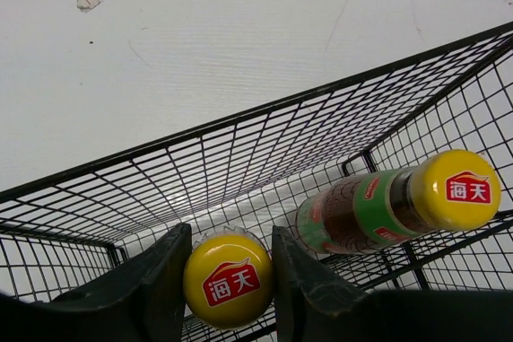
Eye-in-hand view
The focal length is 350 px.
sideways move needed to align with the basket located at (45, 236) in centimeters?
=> Left by 10.1 cm
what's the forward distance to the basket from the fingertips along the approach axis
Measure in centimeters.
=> 1.7 cm
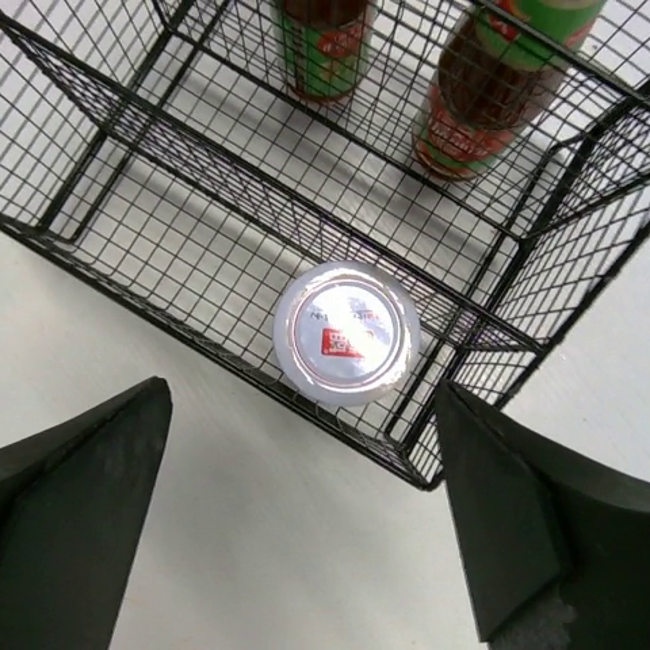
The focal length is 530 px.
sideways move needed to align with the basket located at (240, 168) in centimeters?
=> Left by 2.7 cm
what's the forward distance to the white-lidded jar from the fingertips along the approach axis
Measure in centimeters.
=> 5.6 cm
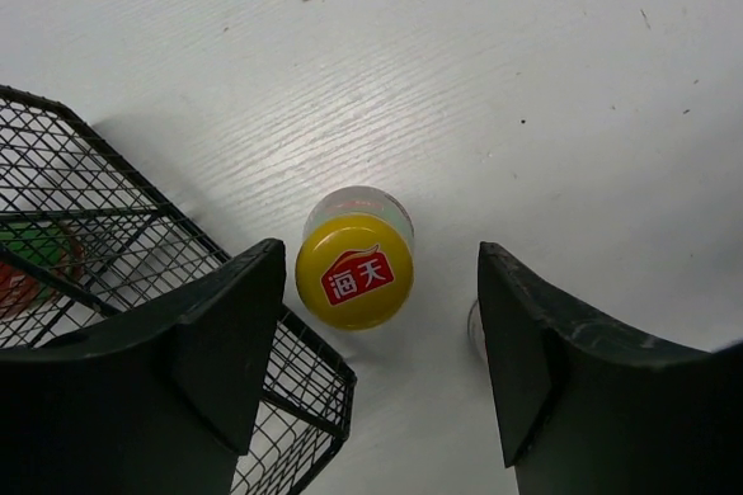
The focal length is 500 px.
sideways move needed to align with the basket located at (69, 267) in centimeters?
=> Left by 16.9 cm
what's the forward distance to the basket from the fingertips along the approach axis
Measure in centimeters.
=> 5.4 cm
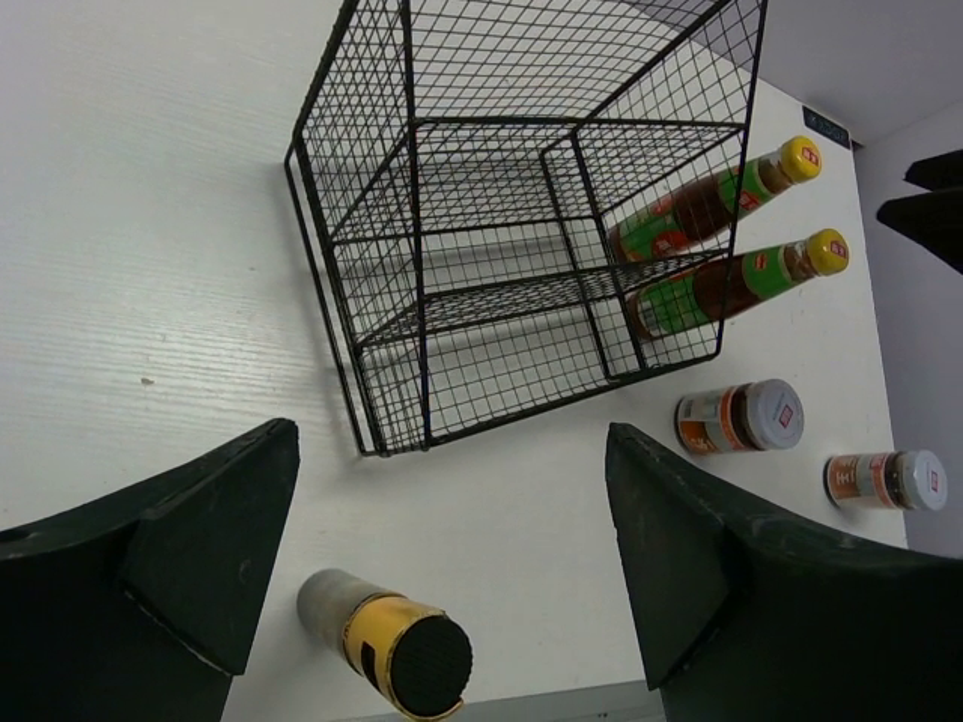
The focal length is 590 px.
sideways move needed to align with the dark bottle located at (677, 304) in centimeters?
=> Right by 18.4 cm
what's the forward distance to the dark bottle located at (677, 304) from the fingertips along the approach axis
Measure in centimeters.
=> 28.7 cm
